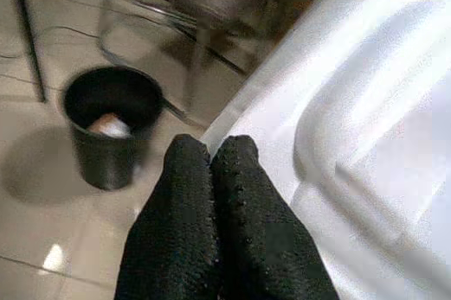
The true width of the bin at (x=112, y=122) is 223 mm.
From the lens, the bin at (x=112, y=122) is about 979 mm away.
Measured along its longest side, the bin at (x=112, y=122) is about 318 mm.
